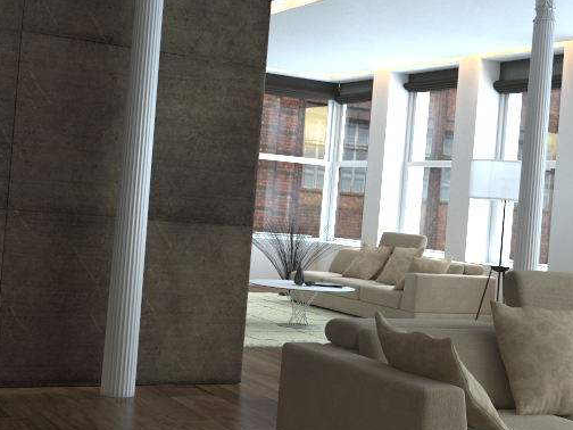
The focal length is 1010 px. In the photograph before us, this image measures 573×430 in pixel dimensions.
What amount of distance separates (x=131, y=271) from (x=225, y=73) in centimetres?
141

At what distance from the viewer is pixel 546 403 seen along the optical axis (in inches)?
159

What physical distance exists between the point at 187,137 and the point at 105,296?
1.08m

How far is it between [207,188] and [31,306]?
4.17 ft

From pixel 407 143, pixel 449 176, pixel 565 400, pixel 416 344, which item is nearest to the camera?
pixel 416 344

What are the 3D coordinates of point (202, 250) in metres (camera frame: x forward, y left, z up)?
(6.24, 0.51, -0.22)

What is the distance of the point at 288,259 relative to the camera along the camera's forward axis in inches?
507

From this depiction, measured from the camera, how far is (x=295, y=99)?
1457 cm

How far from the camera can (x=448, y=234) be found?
38.6 feet

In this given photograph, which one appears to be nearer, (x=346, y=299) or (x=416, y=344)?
(x=416, y=344)

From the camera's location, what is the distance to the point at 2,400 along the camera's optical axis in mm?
5373

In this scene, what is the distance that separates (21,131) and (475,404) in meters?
3.29

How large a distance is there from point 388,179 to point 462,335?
901 centimetres

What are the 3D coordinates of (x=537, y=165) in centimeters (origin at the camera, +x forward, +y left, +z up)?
(708, -177, 35)

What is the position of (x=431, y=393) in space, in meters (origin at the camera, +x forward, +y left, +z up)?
(3.31, -0.48, -0.58)

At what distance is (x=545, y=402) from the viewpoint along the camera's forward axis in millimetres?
4048

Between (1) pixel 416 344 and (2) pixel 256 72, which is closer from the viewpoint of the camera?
(1) pixel 416 344

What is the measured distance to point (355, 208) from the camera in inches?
561

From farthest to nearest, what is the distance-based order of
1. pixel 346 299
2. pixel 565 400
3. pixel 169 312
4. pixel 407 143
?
pixel 407 143 > pixel 346 299 > pixel 169 312 > pixel 565 400

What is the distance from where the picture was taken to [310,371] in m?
3.94

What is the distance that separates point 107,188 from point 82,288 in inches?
23.6

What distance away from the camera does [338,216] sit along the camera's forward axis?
1464cm
